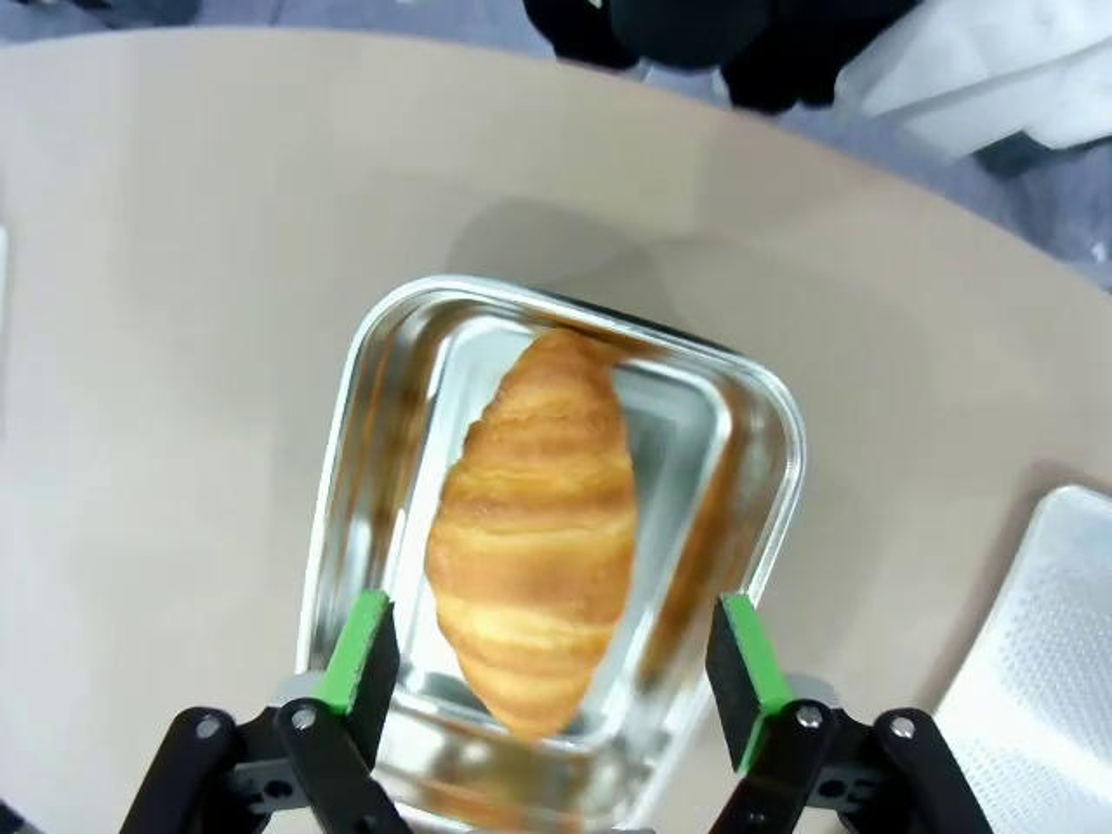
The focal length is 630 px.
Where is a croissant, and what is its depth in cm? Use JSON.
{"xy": [530, 532], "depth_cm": 18.1}
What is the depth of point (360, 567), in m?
0.212
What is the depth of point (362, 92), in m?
0.196
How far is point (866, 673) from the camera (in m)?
0.232
